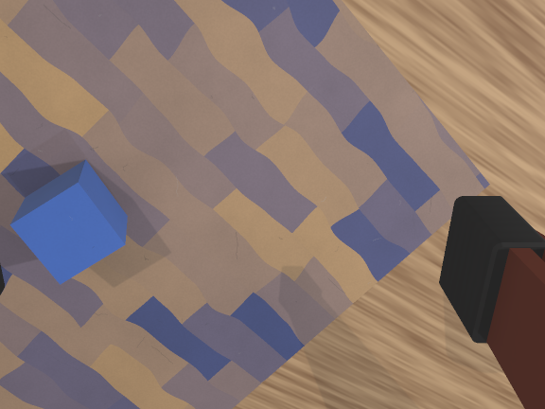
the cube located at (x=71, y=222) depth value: 8.3 in
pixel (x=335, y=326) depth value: 11.3 in
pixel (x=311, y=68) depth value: 9.5 in
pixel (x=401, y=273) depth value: 11.2 in
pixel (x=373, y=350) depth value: 11.7 in
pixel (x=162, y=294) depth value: 10.3 in
